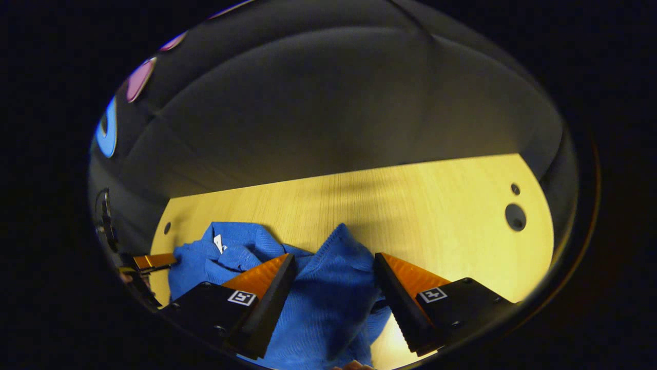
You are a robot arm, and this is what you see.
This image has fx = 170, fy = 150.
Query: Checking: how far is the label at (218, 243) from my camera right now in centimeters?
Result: 23.1 cm from the camera.
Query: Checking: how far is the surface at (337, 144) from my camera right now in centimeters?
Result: 21.1 cm from the camera.
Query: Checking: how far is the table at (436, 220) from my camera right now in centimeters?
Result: 17.5 cm from the camera.
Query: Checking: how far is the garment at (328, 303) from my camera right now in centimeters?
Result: 12.5 cm from the camera.
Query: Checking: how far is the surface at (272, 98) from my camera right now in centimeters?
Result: 14.1 cm from the camera.
